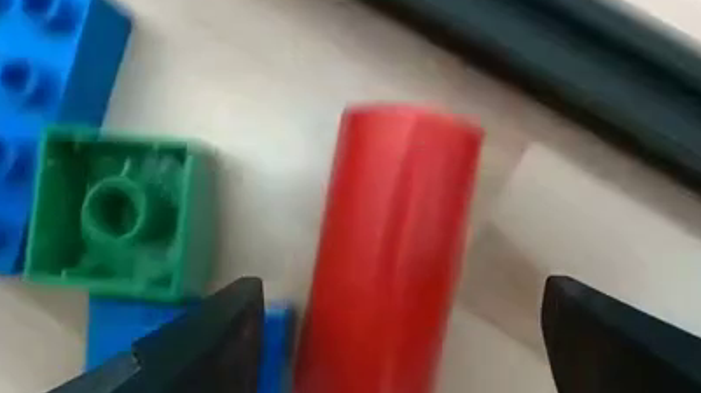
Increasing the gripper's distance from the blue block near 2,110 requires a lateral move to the right.
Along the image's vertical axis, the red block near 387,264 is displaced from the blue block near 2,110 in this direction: down.
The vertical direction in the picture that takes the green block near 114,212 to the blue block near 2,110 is up.
